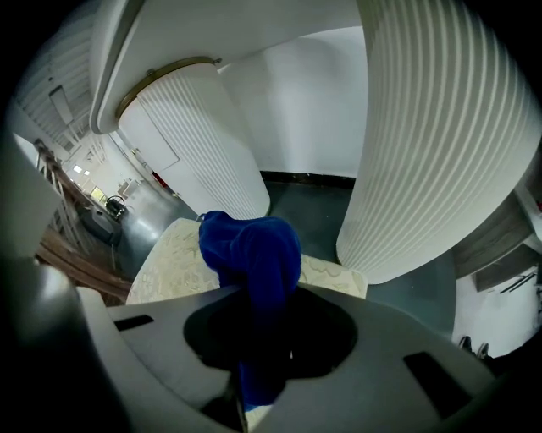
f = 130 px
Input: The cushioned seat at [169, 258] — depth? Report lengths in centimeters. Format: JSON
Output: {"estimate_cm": 16.2}
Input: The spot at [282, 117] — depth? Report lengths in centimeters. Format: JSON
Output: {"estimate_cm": 51.1}
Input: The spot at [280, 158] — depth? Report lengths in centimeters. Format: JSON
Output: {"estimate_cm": 70.9}
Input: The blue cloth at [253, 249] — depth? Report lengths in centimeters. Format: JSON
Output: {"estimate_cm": 9.0}
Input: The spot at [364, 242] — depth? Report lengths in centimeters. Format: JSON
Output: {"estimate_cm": 28.1}
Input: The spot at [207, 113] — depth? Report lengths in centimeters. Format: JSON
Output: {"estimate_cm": 28.3}
